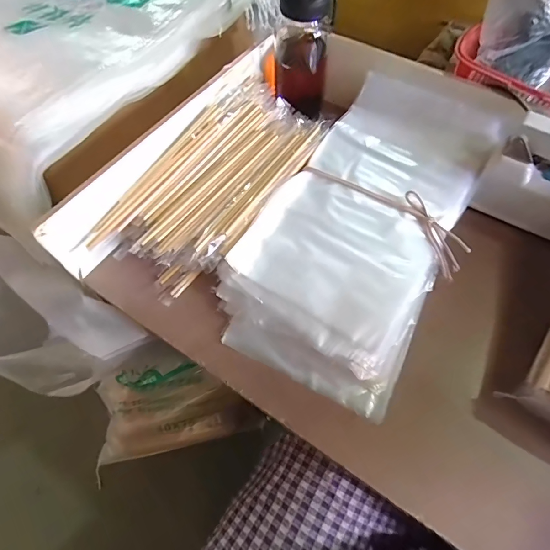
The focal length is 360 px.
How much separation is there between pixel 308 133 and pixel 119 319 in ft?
1.19

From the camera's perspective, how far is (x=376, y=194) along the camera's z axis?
0.47 metres

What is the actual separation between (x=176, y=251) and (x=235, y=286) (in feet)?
0.27

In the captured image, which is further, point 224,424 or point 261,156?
point 224,424

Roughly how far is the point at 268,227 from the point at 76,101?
28.5cm

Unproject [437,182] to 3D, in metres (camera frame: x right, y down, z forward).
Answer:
(0.217, -0.123, 0.475)

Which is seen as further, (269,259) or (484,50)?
(484,50)

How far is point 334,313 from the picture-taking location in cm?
39.7

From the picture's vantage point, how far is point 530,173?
1.471 feet

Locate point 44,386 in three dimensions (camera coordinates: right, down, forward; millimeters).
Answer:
(-294, 142, 453)

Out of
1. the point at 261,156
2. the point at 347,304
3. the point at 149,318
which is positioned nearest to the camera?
the point at 347,304

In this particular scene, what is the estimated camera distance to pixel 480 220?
1.627 ft

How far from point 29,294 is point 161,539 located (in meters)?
0.63

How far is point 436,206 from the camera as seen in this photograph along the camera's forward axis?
462 millimetres

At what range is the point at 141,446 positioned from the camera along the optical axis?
77.8 cm

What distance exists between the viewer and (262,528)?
0.37 m

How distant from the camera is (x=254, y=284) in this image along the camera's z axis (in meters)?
0.41

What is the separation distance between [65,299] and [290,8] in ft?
1.60

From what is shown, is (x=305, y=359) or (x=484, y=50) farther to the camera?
(x=484, y=50)

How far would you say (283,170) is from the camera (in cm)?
48.1

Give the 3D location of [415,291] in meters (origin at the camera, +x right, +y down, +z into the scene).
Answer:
(0.167, 0.019, 0.423)

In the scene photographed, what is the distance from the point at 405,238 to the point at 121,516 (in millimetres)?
834

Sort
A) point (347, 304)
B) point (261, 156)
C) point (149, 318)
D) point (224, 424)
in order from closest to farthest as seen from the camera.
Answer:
point (347, 304), point (149, 318), point (261, 156), point (224, 424)
